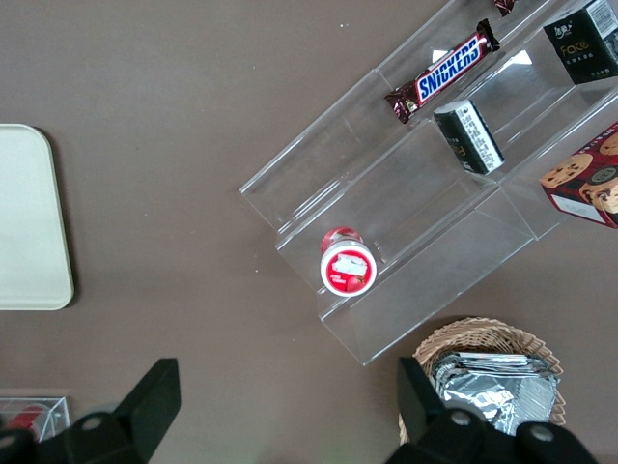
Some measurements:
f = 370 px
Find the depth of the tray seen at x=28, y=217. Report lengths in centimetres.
Approximately 52.3 cm
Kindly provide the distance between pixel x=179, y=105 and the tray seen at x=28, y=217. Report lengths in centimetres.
Approximately 27.2 cm
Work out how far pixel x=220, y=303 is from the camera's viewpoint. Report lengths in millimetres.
Approximately 559 mm
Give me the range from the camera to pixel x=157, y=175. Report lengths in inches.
Approximately 20.1 in
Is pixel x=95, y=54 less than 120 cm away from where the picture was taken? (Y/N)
Y
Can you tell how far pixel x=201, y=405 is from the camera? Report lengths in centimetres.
Approximately 60.3 cm
